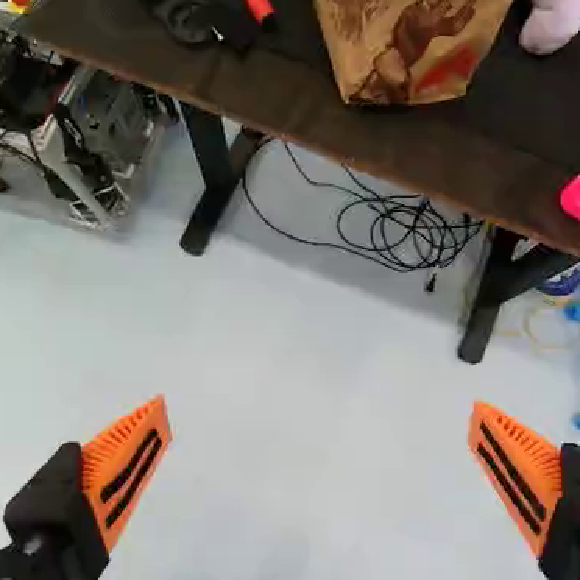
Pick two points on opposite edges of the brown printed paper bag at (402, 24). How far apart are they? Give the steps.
Actual span ≈ 23.1 cm
Edge pixels: (320, 24), (501, 24)
Span in the image = 501 − 320 = 181 px
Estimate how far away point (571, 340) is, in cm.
120.8
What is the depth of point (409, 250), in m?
1.21
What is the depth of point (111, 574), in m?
0.91
